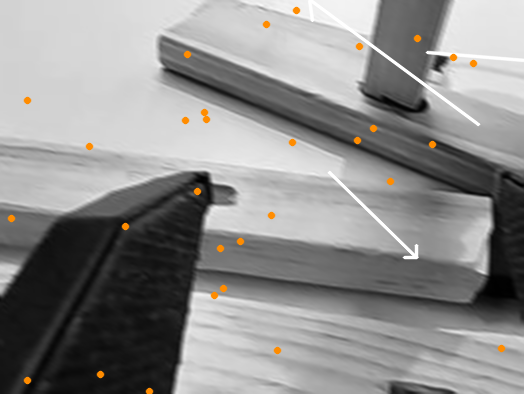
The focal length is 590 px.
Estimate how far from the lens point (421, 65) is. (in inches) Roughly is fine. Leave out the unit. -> 9
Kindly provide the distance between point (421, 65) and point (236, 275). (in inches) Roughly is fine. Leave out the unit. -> 4
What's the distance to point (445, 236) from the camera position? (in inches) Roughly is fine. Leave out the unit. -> 7
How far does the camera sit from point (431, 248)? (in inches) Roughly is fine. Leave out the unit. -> 7
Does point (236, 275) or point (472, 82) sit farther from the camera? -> point (472, 82)
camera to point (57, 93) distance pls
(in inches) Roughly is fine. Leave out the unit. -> 11
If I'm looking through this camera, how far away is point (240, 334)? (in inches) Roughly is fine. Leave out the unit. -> 6
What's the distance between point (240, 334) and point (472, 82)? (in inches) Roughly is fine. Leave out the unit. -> 7
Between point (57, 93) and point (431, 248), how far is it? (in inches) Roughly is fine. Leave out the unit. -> 7
